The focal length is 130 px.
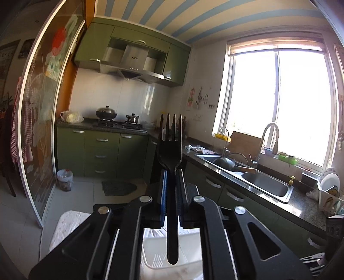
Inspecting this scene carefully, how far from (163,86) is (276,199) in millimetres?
2322

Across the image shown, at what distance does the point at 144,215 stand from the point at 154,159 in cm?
152.3

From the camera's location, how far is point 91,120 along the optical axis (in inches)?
66.99

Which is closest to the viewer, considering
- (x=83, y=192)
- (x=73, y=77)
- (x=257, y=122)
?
(x=257, y=122)

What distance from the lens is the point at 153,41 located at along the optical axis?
1564mm

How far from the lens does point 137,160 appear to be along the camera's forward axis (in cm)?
179.9

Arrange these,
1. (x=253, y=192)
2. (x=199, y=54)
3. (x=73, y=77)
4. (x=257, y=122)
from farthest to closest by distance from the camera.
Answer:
(x=199, y=54)
(x=73, y=77)
(x=257, y=122)
(x=253, y=192)

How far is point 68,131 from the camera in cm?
124.1

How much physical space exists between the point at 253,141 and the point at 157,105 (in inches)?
68.55

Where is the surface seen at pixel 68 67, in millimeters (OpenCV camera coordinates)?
(-1328, -950, 1132)

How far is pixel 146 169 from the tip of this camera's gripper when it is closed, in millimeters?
1713

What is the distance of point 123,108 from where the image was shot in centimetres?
202.8

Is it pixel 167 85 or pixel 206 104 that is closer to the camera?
pixel 206 104

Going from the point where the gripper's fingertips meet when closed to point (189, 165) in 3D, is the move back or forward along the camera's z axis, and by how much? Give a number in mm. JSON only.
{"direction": "forward", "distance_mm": 888}

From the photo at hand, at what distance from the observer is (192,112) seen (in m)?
1.897

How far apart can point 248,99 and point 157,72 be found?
145.0 cm

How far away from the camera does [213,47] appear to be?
154.0 cm

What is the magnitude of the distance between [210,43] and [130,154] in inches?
81.40

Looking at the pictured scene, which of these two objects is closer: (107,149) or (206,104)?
(107,149)

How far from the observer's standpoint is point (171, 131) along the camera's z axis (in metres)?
0.137

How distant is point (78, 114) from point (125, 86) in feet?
2.956

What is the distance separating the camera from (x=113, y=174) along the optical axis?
1.677 metres

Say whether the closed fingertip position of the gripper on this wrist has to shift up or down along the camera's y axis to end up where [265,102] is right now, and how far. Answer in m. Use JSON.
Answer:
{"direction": "up", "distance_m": 0.431}

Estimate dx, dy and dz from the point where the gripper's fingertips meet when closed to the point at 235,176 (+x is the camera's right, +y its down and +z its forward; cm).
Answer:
(40.0, 18.3, 60.5)

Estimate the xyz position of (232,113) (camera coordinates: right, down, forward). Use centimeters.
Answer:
(74.3, -33.2, 145.4)

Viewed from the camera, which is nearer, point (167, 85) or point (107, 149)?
point (107, 149)

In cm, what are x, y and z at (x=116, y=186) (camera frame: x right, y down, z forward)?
(-75.8, 62.9, 164.5)
